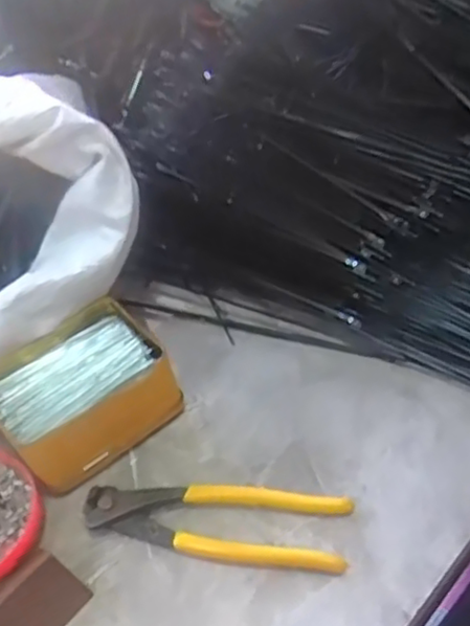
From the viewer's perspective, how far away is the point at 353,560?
0.393m

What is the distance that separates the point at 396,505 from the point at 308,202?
249mm

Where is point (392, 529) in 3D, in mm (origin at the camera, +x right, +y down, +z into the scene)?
(97, 134, 403)

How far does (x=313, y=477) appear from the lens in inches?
17.13

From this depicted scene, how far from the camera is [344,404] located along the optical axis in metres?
0.469

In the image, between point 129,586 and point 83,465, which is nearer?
point 129,586

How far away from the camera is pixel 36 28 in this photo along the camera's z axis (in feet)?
2.262

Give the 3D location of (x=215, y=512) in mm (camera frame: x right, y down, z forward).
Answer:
(-13, 128, 431)

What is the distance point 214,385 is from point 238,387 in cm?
1.8

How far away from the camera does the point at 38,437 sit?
43.3 cm

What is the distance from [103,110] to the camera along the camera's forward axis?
0.693 m

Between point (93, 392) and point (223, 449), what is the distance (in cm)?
9.3

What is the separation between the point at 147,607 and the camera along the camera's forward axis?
0.392m

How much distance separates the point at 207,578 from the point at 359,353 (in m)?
0.196

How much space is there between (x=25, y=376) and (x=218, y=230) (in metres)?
0.183

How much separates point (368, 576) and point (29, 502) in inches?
8.55

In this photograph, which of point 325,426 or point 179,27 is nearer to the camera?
point 325,426

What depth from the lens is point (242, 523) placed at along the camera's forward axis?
16.62 inches

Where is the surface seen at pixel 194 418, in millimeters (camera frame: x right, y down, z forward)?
(-29, 75, 483)

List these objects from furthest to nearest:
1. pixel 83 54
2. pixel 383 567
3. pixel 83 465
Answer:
pixel 83 54, pixel 83 465, pixel 383 567

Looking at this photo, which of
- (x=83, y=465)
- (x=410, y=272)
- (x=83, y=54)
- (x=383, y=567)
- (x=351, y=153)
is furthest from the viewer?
(x=83, y=54)

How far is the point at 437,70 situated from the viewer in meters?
0.555

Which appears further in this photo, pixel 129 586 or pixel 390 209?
pixel 390 209
